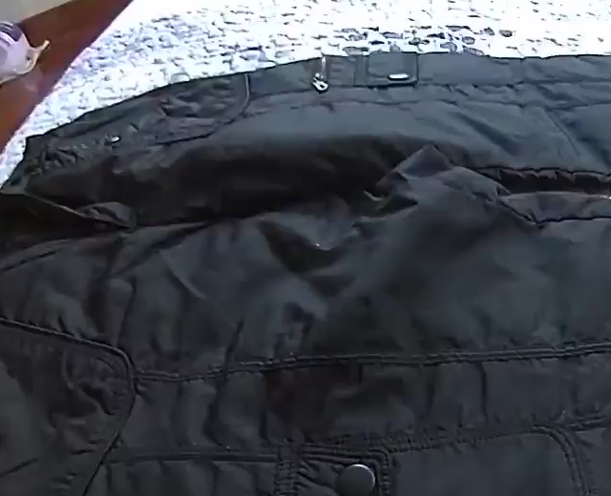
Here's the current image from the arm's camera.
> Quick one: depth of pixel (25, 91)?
In camera coordinates, pixel (25, 91) has a depth of 2.143 meters.
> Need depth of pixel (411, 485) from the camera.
In camera coordinates, pixel (411, 485) has a depth of 0.242 meters.
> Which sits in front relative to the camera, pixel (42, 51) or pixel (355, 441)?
Between pixel (42, 51) and pixel (355, 441), the one more in the foreground is pixel (355, 441).
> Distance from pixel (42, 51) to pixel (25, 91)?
In the real scene, pixel (25, 91) and pixel (42, 51) are separated by 0.389 meters, point to point.
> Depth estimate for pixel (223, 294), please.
Relative to the camera, pixel (223, 294) sits at a depth of 0.346 meters.
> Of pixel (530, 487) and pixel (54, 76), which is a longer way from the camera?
Seen from the camera, of pixel (530, 487) and pixel (54, 76) the further one is pixel (54, 76).
